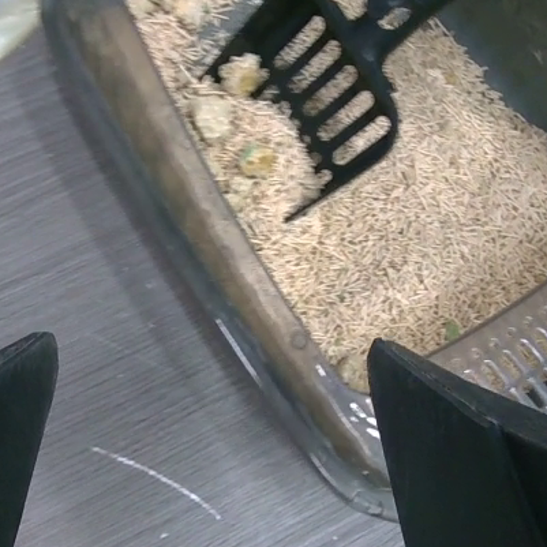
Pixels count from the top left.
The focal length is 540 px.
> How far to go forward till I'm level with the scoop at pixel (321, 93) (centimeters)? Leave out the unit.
16.8
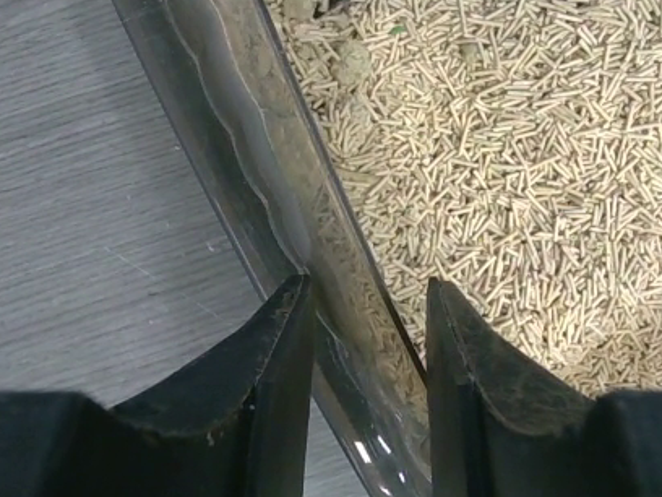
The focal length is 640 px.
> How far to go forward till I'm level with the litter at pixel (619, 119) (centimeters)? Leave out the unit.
7.4
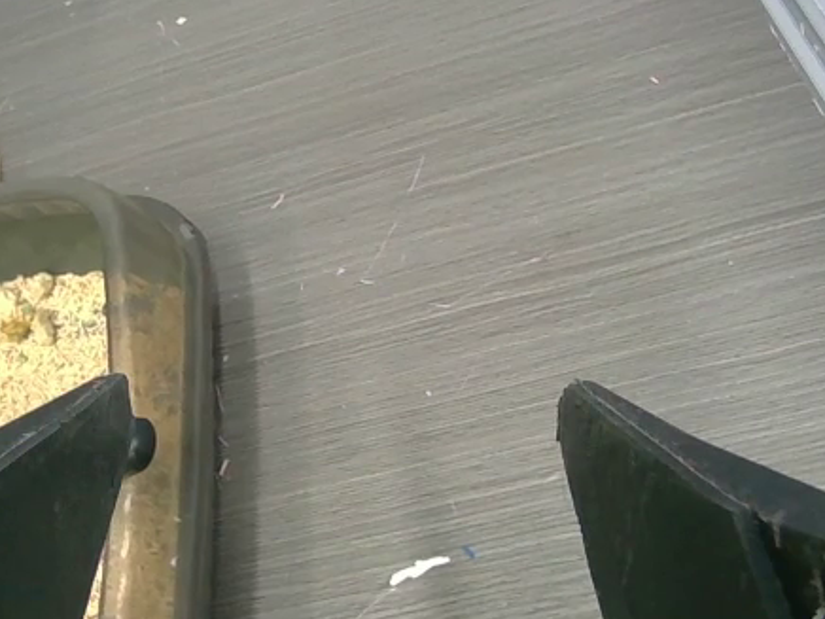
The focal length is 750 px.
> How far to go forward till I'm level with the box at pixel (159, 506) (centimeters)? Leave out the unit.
5.8
